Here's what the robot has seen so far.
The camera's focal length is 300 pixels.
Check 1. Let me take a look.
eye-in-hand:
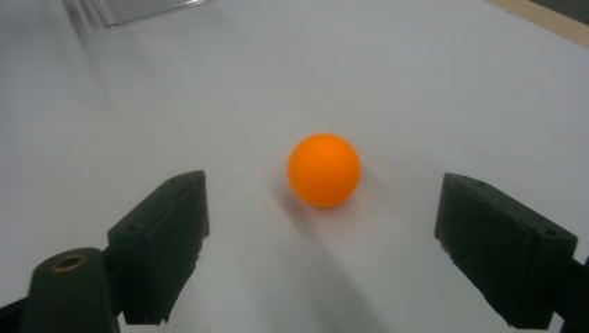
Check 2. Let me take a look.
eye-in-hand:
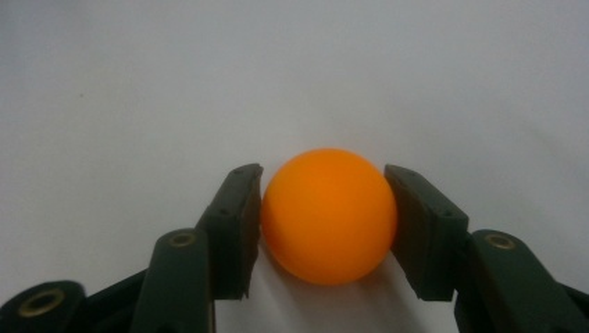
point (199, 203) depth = 12.0 cm
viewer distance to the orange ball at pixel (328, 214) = 7.5 cm
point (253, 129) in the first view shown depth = 21.5 cm
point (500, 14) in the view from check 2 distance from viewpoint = 16.3 cm
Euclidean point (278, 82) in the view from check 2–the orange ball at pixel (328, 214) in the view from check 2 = 9.0 cm
